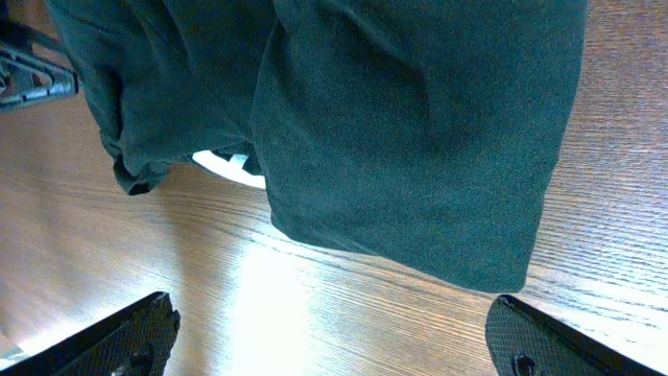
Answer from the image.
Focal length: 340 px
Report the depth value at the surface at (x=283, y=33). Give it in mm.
roughly 172 millimeters
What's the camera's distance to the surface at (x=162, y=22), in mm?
roughly 205 millimeters
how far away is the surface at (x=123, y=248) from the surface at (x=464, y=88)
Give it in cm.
roughly 40.6 centimeters
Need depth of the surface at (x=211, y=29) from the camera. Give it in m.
roughly 0.194 meters
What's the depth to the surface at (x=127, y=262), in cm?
roughly 39.6 centimeters
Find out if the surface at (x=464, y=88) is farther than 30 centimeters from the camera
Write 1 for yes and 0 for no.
0
